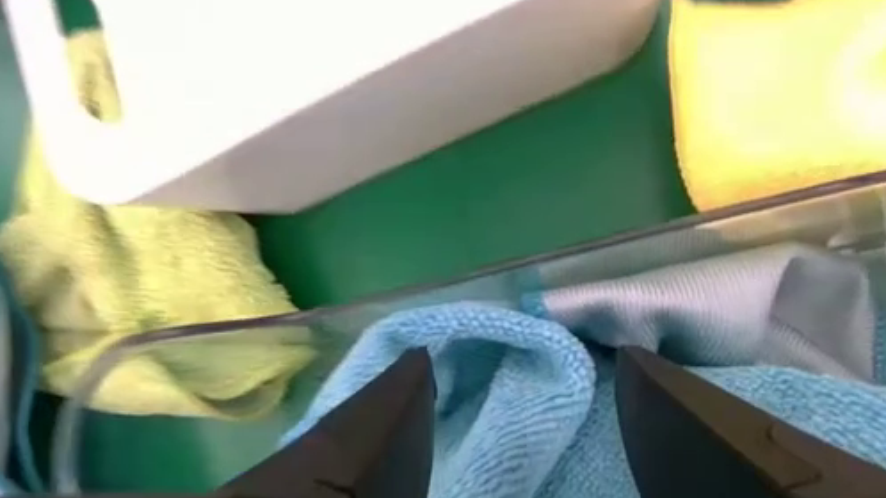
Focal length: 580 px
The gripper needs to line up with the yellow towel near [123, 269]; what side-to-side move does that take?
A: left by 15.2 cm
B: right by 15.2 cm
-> A
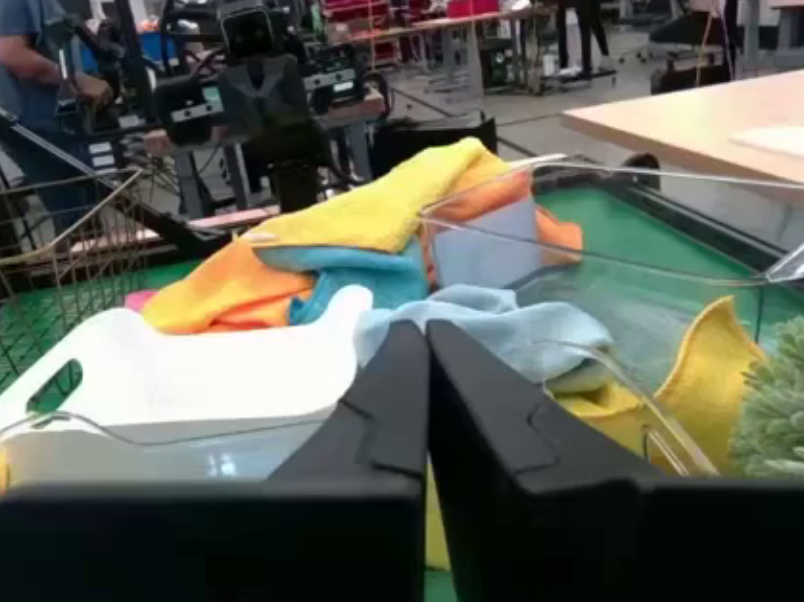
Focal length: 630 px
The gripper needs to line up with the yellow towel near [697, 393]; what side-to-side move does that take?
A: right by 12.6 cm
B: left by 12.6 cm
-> A
